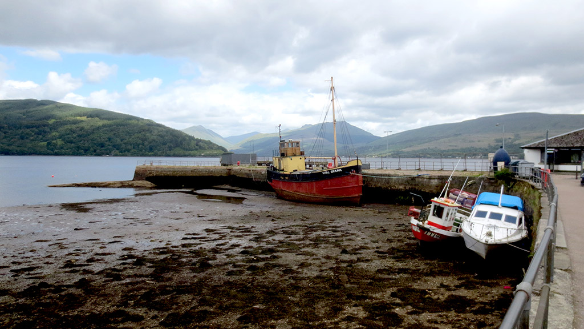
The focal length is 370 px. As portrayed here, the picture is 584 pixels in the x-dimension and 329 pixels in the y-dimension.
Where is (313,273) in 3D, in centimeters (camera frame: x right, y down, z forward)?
(70, 348, 1178)

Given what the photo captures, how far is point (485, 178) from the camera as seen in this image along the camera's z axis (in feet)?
91.8

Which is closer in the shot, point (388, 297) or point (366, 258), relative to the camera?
point (388, 297)

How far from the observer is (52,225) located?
22312 mm

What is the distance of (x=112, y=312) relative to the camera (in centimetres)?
913

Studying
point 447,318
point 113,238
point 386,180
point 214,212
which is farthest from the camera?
point 386,180

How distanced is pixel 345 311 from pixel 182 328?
12.4 feet

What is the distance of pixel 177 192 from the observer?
4234 centimetres

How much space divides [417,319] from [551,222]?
4163 mm

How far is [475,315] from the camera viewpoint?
841 cm

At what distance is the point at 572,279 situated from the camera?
21.5 ft

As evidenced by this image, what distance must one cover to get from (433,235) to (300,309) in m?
7.06

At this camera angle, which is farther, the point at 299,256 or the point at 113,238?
the point at 113,238

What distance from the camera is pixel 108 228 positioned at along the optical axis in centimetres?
2116

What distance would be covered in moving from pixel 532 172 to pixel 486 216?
14.0 m

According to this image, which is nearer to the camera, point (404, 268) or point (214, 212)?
point (404, 268)

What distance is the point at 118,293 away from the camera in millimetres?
10391

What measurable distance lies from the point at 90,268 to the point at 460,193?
16.3 metres

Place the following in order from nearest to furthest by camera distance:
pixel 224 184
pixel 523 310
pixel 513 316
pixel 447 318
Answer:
pixel 513 316 < pixel 523 310 < pixel 447 318 < pixel 224 184

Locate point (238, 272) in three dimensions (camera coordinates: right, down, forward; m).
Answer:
(-1.76, 3.53, 12.09)

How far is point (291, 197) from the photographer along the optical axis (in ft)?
111

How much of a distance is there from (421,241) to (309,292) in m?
6.07

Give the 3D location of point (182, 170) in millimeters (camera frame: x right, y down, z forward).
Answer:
(-14567, 799, 49344)
